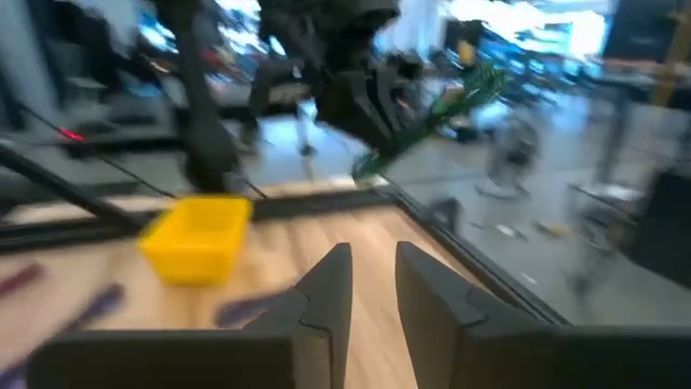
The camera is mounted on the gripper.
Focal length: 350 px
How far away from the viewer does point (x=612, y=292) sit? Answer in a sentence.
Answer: Point (x=612, y=292) has a depth from the camera of 1.80 meters.
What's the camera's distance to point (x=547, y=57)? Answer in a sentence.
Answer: Point (x=547, y=57) lies at roughly 4.65 meters from the camera.
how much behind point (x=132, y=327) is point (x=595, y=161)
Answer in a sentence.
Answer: The camera's distance to point (x=595, y=161) is greater than its distance to point (x=132, y=327) by 3.39 meters.
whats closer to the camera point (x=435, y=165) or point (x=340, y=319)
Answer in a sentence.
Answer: Between point (x=435, y=165) and point (x=340, y=319), the one that comes first in depth is point (x=340, y=319).
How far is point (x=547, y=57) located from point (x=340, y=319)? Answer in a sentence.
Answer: The segment joining point (x=547, y=57) and point (x=340, y=319) has a length of 5.66 meters.
